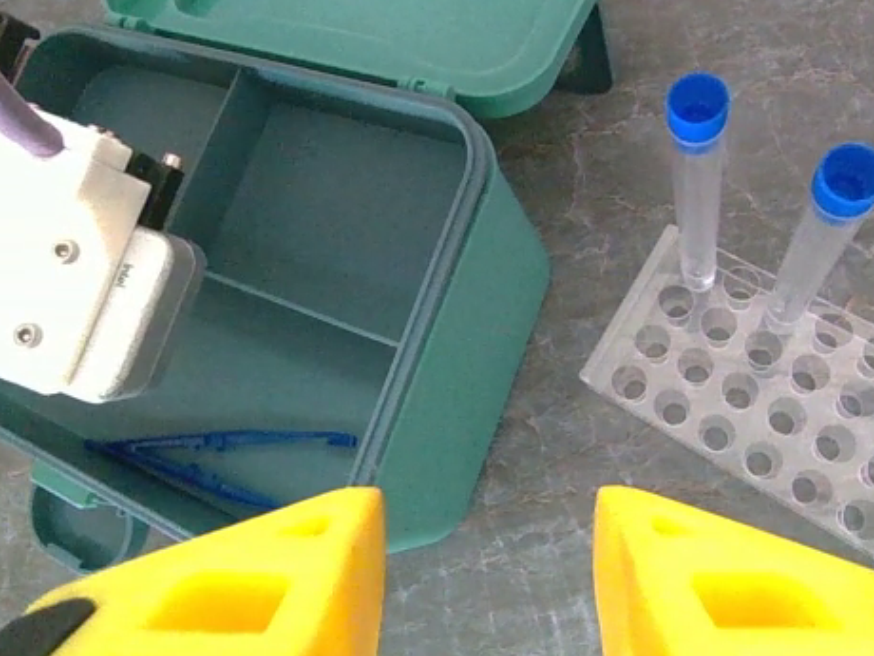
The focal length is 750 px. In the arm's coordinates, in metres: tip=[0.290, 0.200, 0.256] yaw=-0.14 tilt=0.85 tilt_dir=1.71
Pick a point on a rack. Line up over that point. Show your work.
Rack: pixel (728, 423)
Where the gripper would land: (662, 517)
Offset right in the picture ≈ 0.031 m
Offset up in the picture ≈ 0.037 m
Picture right, in the arm's axes = (cos(yaw), sin(yaw)) = (cos(-0.14), sin(-0.14)) = (0.990, -0.140)
Picture up, in the arm's axes = (-sin(yaw), cos(yaw)) = (0.140, 0.990)
Move = offset right × picture right + offset up × picture up = 0.031 × (0.990, -0.140) + 0.037 × (0.140, 0.990) = (0.036, 0.032) m
New position = tip + move = (0.290, 0.200) + (0.036, 0.032) = (0.326, 0.232) m
Length of the move = √(0.036² + 0.032²) = 0.048 m
Lined up before moving (within 0.02 m)? 0.048 ≥ 0.02, so no
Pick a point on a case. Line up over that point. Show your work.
Case: pixel (464, 345)
Where the gripper would land: (662, 517)
Offset right in the picture ≈ -0.054 m
Offset up in the picture ≈ 0.056 m
Picture right, in the arm's axes = (cos(yaw), sin(yaw)) = (cos(-0.14), sin(-0.14)) = (0.990, -0.140)
Picture up, in the arm's axes = (-sin(yaw), cos(yaw)) = (0.140, 0.990)
Move = offset right × picture right + offset up × picture up = -0.054 × (0.990, -0.140) + 0.056 × (0.140, 0.990) = (-0.046, 0.063) m
New position = tip + move = (0.290, 0.200) + (-0.046, 0.063) = (0.244, 0.263) m
Length of the move = √((-0.046)² + 0.063²) = 0.078 m
Lined up before moving (within 0.02 m)? 0.078 ≥ 0.02, so no
